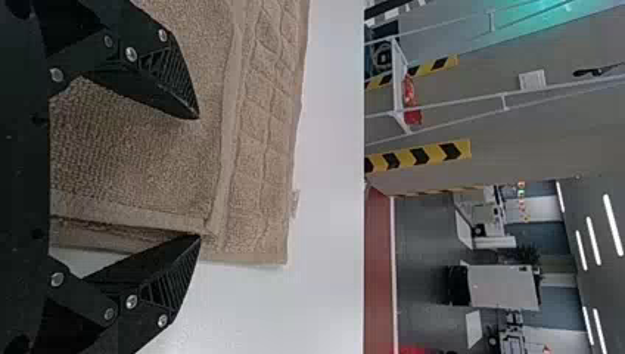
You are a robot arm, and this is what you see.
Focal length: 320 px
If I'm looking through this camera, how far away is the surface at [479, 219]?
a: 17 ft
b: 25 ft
b: 25 ft
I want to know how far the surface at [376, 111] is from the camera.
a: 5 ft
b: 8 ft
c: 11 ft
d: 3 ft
b: 8 ft
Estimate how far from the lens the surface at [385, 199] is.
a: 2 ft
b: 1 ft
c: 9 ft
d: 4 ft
c: 9 ft
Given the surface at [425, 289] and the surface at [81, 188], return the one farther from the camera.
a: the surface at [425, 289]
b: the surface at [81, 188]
a: the surface at [425, 289]
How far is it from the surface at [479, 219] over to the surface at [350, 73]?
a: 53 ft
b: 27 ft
b: 27 ft
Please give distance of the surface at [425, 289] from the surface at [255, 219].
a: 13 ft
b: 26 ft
a: 13 ft
